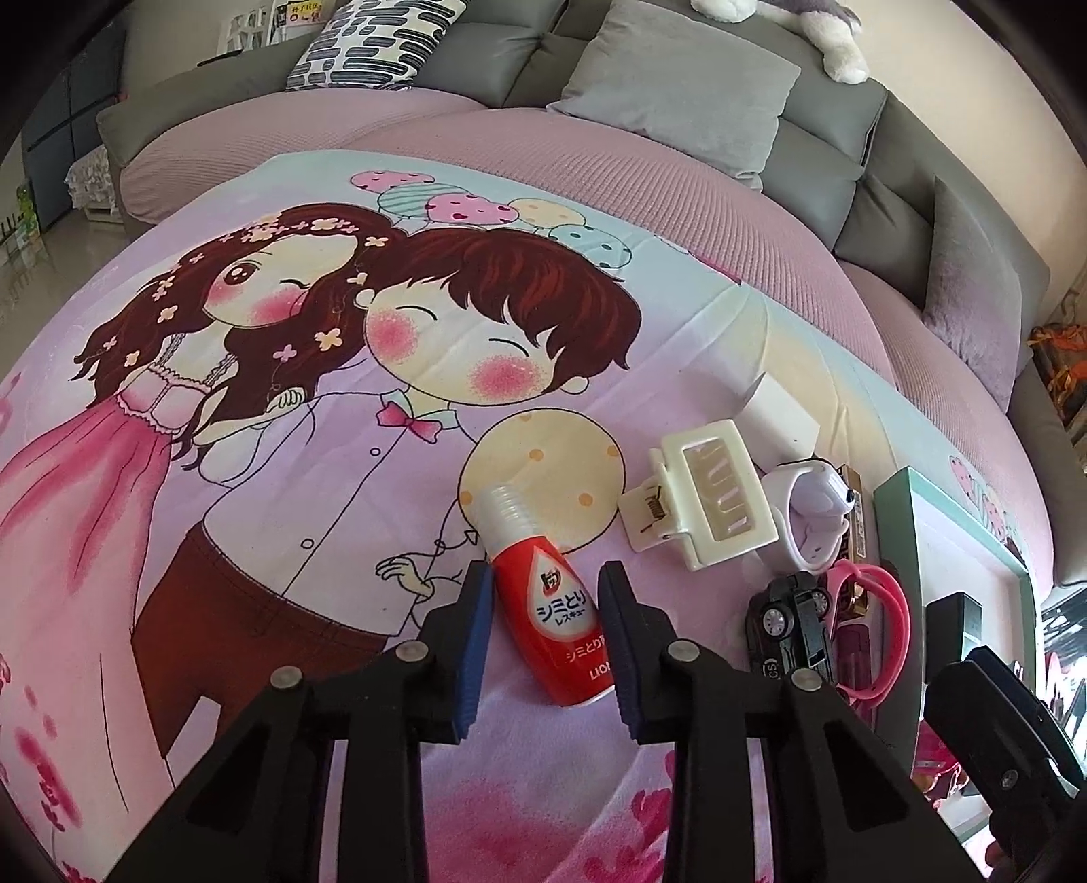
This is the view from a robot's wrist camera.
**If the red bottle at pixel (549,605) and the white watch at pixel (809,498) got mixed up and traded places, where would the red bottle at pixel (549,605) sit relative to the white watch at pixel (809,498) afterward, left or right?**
right

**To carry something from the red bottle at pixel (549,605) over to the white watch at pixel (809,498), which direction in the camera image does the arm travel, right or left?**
right

